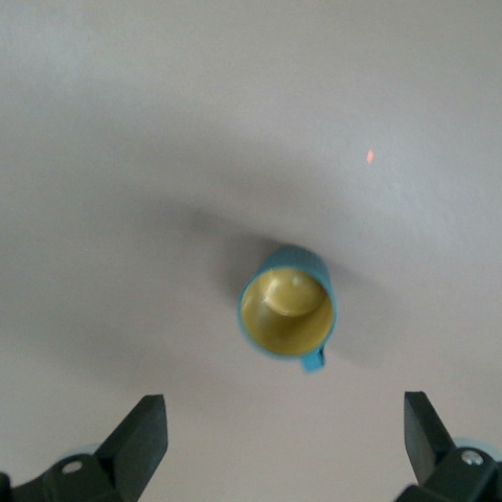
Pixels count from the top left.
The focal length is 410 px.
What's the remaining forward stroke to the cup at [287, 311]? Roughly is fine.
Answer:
~10 inches
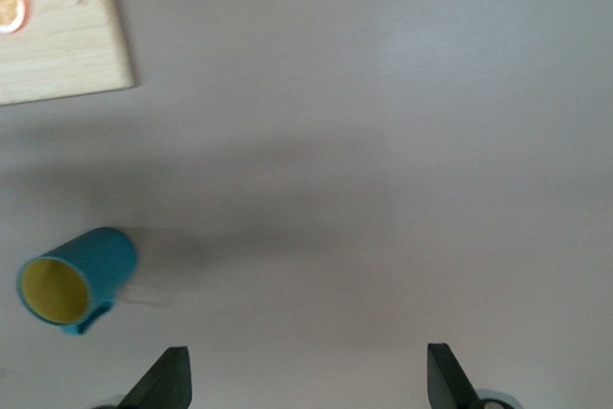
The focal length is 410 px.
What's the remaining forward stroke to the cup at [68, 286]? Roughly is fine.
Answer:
~11 inches
